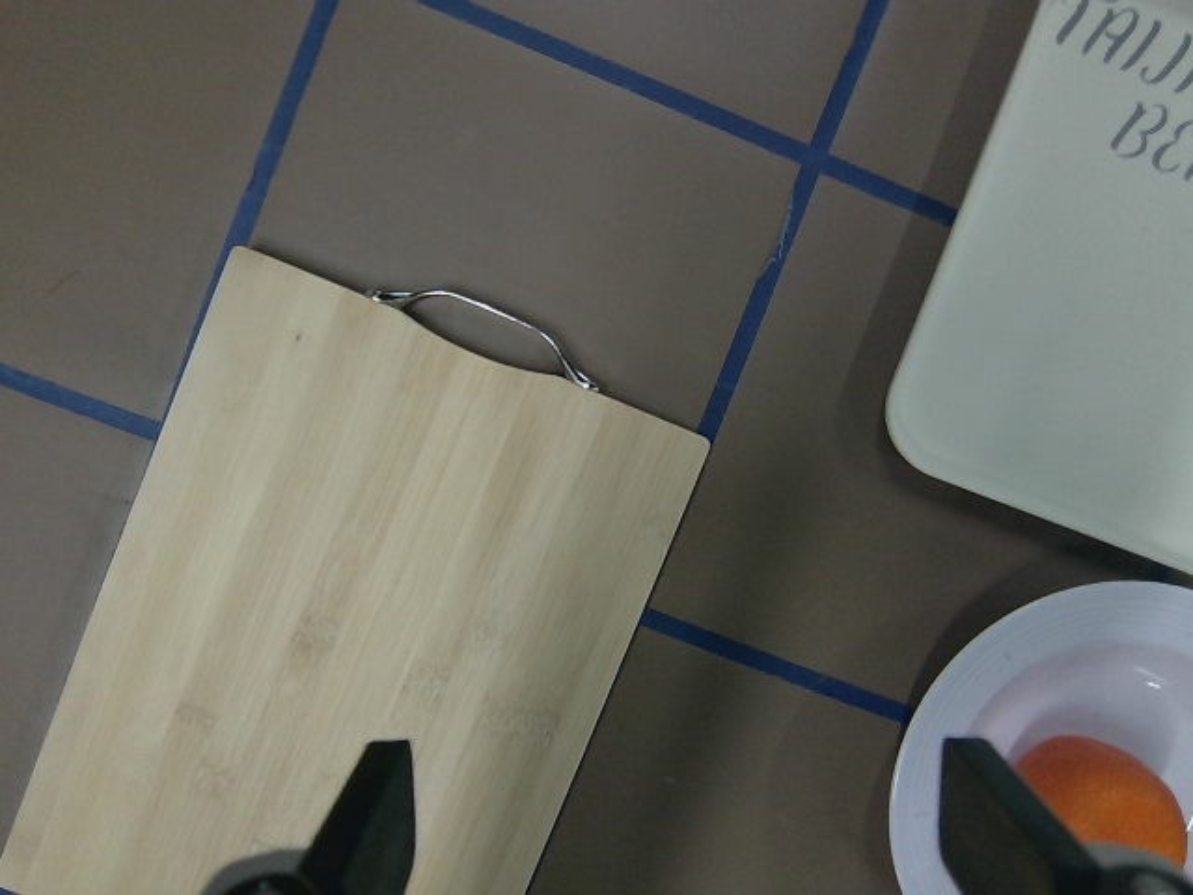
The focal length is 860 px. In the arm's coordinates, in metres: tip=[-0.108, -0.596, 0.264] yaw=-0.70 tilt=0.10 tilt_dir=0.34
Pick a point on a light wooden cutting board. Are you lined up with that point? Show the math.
Light wooden cutting board: pixel (396, 536)
Where the gripper would land: (605, 555)
Gap right in the image: about -0.100 m
Gap up in the image: about 0.011 m
Image right, in the arm's axes = (cos(yaw), sin(yaw)) = (cos(-0.70), sin(-0.70)) = (0.765, -0.644)
Image up, in the arm's axes = (-sin(yaw), cos(yaw)) = (0.644, 0.765)
Move = gap right * image right + gap up * image up = -0.100 * (0.765, -0.644) + 0.011 * (0.644, 0.765) = (-0.069, 0.073) m
New position = tip + move = (-0.108, -0.596) + (-0.069, 0.073) = (-0.177, -0.523) m
Length of the move = sqrt((-0.069)^2 + 0.073^2) = 0.100 m
Lined up (within 0.02 m)? 0.100 >= 0.02, so no
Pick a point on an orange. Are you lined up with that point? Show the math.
Orange: pixel (1104, 793)
Where the gripper would land: (605, 555)
Gap right in the image: about 0.216 m
Gap up in the image: about -0.104 m
Image right, in the arm's axes = (cos(yaw), sin(yaw)) = (cos(-0.70), sin(-0.70)) = (0.765, -0.644)
Image up, in the arm's axes = (-sin(yaw), cos(yaw)) = (0.644, 0.765)
Move = gap right * image right + gap up * image up = 0.216 * (0.765, -0.644) + (-0.104) * (0.644, 0.765) = (0.098, -0.219) m
New position = tip + move = (-0.108, -0.596) + (0.098, -0.219) = (-0.010, -0.815) m
Length of the move = sqrt(0.098^2 + (-0.219)^2) = 0.240 m
Lined up (within 0.02 m)? 0.240 >= 0.02, so no
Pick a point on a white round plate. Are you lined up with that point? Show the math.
White round plate: pixel (1091, 660)
Where the gripper would land: (605, 555)
Gap right in the image: about 0.236 m
Gap up in the image: about -0.057 m
Image right, in the arm's axes = (cos(yaw), sin(yaw)) = (cos(-0.70), sin(-0.70)) = (0.765, -0.644)
Image up, in the arm's axes = (-sin(yaw), cos(yaw)) = (0.644, 0.765)
Move = gap right * image right + gap up * image up = 0.236 * (0.765, -0.644) + (-0.057) * (0.644, 0.765) = (0.144, -0.196) m
New position = tip + move = (-0.108, -0.596) + (0.144, -0.196) = (0.036, -0.792) m
Length of the move = sqrt(0.144^2 + (-0.196)^2) = 0.243 m
Lined up (within 0.02 m)? 0.243 >= 0.02, so no
